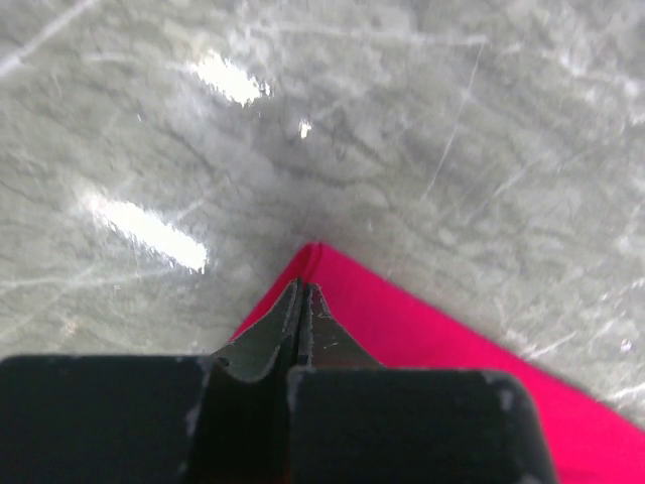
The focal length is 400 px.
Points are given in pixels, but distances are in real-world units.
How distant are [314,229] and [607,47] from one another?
5.68 inches

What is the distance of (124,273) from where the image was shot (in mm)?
161

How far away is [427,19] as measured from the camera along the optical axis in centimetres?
15.1

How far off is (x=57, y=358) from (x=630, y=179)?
0.227m

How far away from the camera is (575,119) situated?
6.70 inches

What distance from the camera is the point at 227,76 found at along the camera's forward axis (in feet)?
0.479

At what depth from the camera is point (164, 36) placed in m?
0.140

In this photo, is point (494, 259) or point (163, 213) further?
point (494, 259)

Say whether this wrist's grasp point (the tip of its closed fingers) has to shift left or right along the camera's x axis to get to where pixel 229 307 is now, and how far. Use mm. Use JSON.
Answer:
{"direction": "left", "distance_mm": 34}

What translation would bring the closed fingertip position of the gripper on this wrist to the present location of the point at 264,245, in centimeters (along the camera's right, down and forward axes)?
(-1.8, -1.7, 1.7)

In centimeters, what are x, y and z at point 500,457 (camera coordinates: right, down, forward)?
(1.3, 1.6, 2.9)

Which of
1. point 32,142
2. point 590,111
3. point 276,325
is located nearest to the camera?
point 276,325

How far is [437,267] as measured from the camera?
0.592 ft

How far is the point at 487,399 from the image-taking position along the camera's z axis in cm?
3.2

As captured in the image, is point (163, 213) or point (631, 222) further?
point (631, 222)

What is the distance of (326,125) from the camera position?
0.512ft

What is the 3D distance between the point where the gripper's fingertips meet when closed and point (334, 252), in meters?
0.026

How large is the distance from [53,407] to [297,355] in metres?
0.056

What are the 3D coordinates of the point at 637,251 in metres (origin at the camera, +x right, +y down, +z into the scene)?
(0.158, 0.004, 0.194)

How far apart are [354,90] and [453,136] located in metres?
0.046

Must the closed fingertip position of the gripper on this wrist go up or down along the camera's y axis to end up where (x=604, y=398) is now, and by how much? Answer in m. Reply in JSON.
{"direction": "down", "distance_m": 0.069}

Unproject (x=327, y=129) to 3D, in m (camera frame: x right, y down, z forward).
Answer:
(0.002, -0.046, 0.157)

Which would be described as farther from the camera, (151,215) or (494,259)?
(494,259)

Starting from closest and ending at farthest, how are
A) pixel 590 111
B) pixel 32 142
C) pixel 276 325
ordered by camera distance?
pixel 276 325 < pixel 32 142 < pixel 590 111

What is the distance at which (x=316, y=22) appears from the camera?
146 mm

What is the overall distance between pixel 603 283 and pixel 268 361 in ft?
0.637

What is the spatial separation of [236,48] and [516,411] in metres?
0.149
